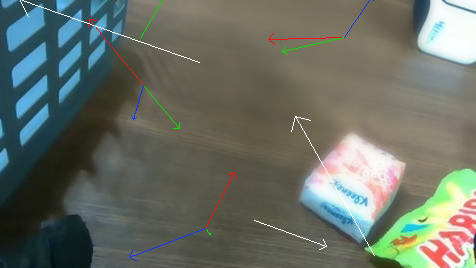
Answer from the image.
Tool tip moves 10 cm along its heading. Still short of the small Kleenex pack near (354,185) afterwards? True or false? true
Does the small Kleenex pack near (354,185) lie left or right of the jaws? right
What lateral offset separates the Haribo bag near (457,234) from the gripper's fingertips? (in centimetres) 11.6 cm right
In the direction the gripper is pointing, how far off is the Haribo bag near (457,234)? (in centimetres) 12.2 cm
